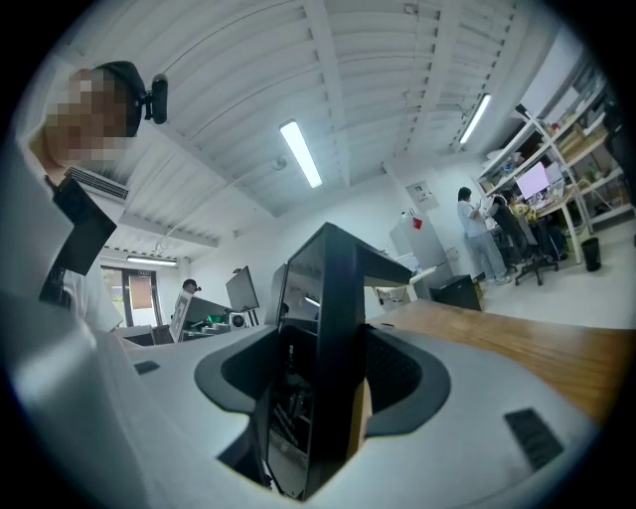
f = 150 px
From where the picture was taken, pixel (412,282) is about 1.34 m away.
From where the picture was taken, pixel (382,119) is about 1.46 m away.
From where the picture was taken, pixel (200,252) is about 3.21 m away.
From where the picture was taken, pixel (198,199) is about 1.84 m away.
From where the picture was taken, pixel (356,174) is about 2.73 m away.
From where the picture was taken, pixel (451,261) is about 1.93 m away.
